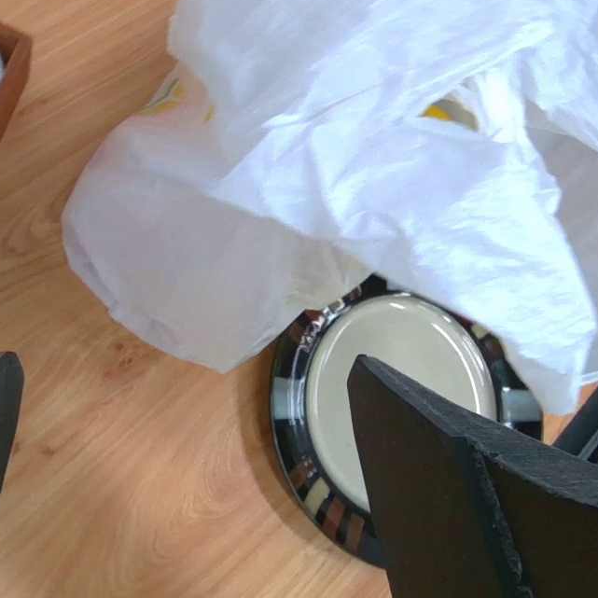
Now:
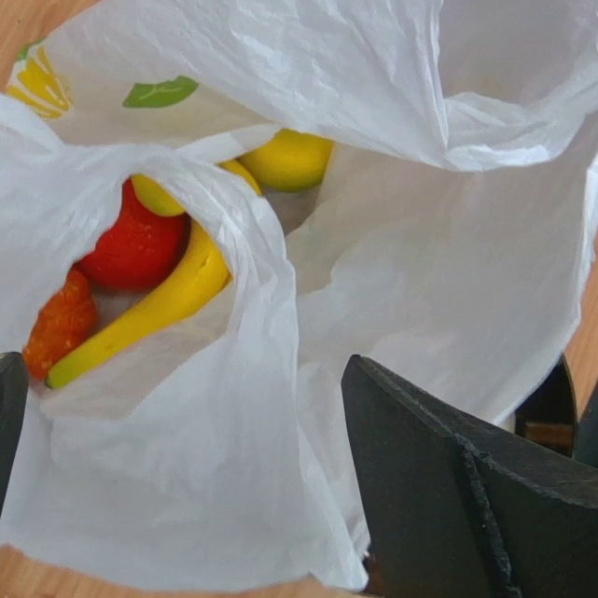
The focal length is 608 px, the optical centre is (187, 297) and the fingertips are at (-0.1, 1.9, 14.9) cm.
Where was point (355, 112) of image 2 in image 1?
[593, 110]
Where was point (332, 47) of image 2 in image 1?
out of view
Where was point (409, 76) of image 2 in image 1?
out of view
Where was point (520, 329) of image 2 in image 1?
out of view
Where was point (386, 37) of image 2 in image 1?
out of view
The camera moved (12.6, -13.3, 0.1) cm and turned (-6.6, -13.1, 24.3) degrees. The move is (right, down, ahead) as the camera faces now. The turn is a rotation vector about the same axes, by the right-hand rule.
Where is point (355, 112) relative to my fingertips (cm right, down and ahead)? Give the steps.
Match in image 1: (593, 110)
Lens distortion: small
Without the rotation = (593, 110) rotated by (6.6, 13.1, -24.3) degrees = (696, -244)
Parallax in y = -244 - 112 = -356 px
Pixels from centre = -244 - 297 = -541 px
Depth = (focal length * move down - pixels from centre * move ahead) / parallax = (608 * (-13.3) - (-541) * 0.1) / (-356) = (-8086.4 - (-54.1)) / (-356) = -8032.3 / (-356) = 22.6 cm
Right of the camera = (x - centre x) * depth / focal length = (355 - 187) * 22.6 / 608 = 6.2 cm
Down from the camera = (y - centre y) * depth / focal length = (112 - 297) * 22.6 / 608 = -6.9 cm
From the fingertips = (right, down, depth) - fingertips = (6.2, -6.9, 22.6) - (-0.1, 1.9, 14.9) = (6.3, -8.8, 7.7) cm
Between the fingers? no
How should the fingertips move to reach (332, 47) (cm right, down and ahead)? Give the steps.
Match in image 1: out of view, so can't triangulate
Depth ~ 21.2 cm
Right of the camera = (x - centre x) * depth / focal length = (332 - 187) * 21.2 / 608 = 5.1 cm
Down from the camera = (y - centre y) * depth / focal length = (47 - 297) * 21.2 / 608 = -8.7 cm
From the fingertips = (right, down, depth) - fingertips = (5.1, -8.7, 21.2) - (-0.1, 1.9, 14.9) = (5.2, -10.6, 6.3) cm
Between the fingers? no
